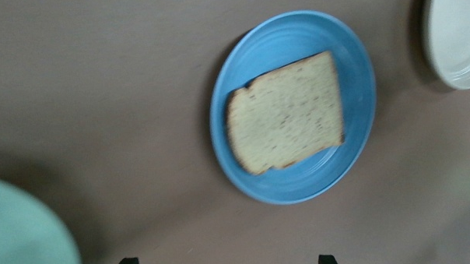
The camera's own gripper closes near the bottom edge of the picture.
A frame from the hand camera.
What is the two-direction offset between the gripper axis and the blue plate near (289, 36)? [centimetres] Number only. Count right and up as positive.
(5.0, 16.2)
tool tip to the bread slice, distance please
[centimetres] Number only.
17.9
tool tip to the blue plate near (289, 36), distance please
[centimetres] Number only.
22.7
